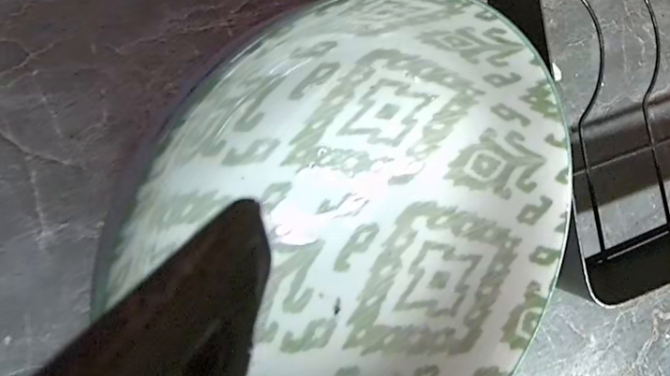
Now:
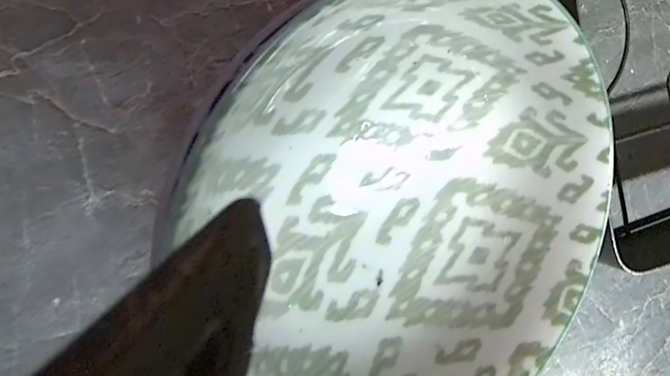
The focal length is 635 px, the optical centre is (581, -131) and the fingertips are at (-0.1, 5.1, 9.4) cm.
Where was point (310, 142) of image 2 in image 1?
[263, 171]
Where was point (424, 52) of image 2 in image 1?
[381, 77]
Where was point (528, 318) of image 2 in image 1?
[487, 342]
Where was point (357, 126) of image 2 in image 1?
[313, 153]
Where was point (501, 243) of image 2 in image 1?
[462, 267]
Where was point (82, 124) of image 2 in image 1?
[35, 157]
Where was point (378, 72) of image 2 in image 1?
[333, 98]
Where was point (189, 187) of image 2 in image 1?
[125, 227]
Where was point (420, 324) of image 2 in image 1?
[378, 351]
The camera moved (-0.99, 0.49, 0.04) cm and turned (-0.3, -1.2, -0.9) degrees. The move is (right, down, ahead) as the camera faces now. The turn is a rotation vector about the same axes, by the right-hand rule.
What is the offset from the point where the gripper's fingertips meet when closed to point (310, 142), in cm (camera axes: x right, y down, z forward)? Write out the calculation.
In image 1: (263, 171)
Lens distortion: small
Without the rotation = (263, 171) rotated by (0.3, 1.2, 0.9) degrees = (276, 159)
Parallax in x = 276 - 310 = -34 px
Pixels from centre = 276 - 581 = -305 px
Depth = (focal length × move right - pixels from centre × move ahead) / parallax = (635 × (-0.99) - (-305) × 0.04) / (-34) = (-628.65 - (-12.2)) / (-34) = -616.45 / (-34) = 18.1 cm
Right of the camera ≈ -7.7 cm
Down from the camera ≈ 7.3 cm
From the fingertips = (right, down, depth) - fingertips = (-7.7, 7.3, 18.1) - (-0.1, 5.1, 9.4) = (-7.6, 2.2, 8.7) cm
Would closing now pinch that exact spot? no
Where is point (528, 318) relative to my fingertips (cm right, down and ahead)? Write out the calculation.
In image 1: (487, 342)
Lens distortion: small
Without the rotation = (487, 342) rotated by (0.3, 1.2, 0.9) degrees = (494, 334)
Parallax in x = 494 - 528 = -34 px
Pixels from centre = 494 - 581 = -87 px
Depth = (focal length × move right - pixels from centre × move ahead) / parallax = (635 × (-0.99) - (-87) × 0.04) / (-34) = (-628.65 - (-3.48)) / (-34) = -625.17 / (-34) = 18.4 cm
Right of the camera ≈ -1.5 cm
Down from the camera ≈ 12.2 cm
From the fingertips = (right, down, depth) - fingertips = (-1.5, 12.2, 18.4) - (-0.1, 5.1, 9.4) = (-1.4, 7.1, 9.0) cm
Would closing now pinch that exact spot? no
